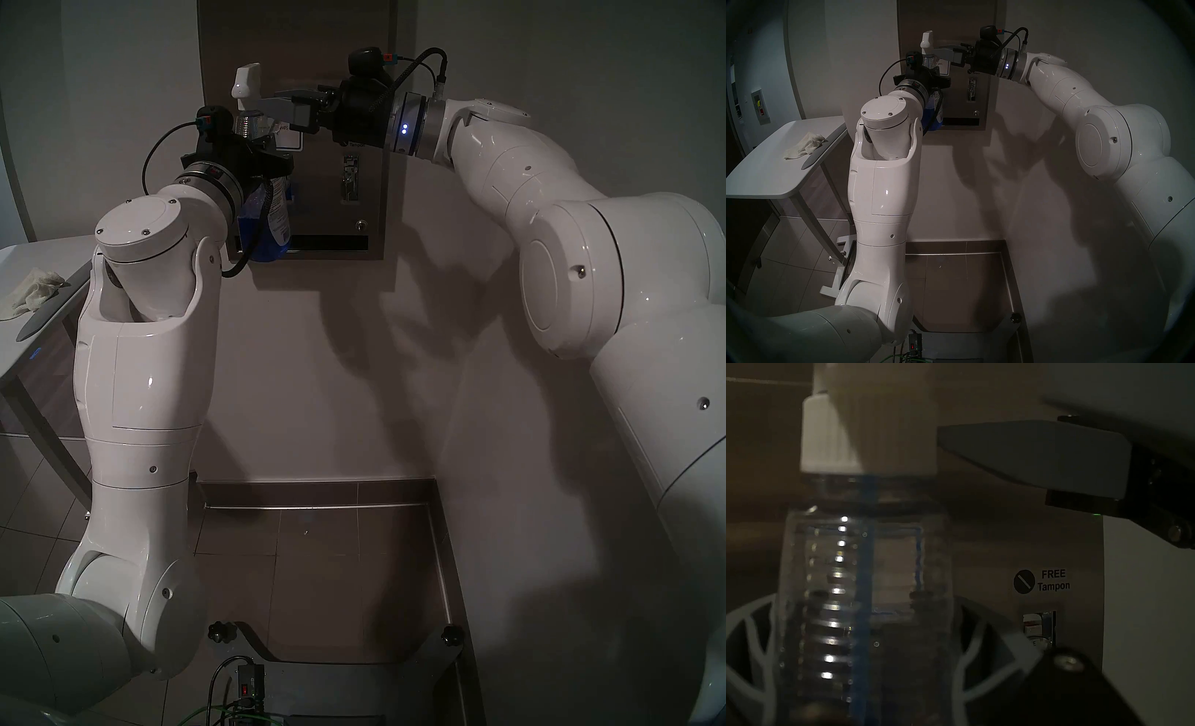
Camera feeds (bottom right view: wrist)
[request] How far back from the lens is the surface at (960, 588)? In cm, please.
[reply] About 24.7 centimetres
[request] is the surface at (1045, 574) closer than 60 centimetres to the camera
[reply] Yes
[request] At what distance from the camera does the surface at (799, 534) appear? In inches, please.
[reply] About 3.6 inches
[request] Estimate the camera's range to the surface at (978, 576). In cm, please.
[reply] About 25.2 centimetres
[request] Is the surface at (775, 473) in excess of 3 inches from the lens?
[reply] Yes
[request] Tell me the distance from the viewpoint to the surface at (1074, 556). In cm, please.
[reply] About 28.0 centimetres
